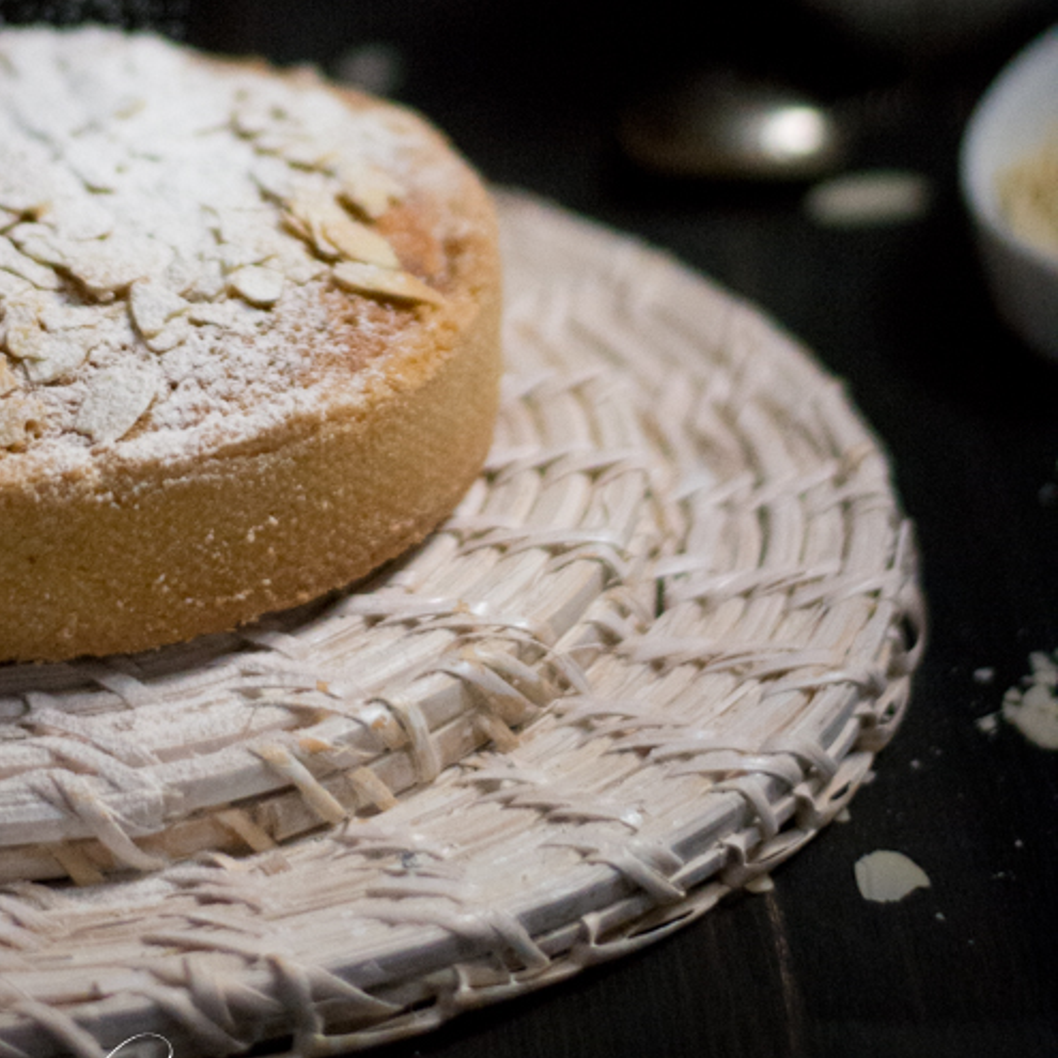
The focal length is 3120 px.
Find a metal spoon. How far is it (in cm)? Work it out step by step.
Position in the image: (734, 129)
Edges: (618, 125), (849, 135)
Size in pixels = sqrt((849 - 618)^2 + (135 - 125)^2) = 231 px
Real size: about 4.6 cm
Depth = focal length * real size / size in pixels = 3120 * 4.6 / 231 = 62.1 cm
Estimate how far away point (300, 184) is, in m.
0.48
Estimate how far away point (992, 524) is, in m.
0.51
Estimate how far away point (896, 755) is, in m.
0.46
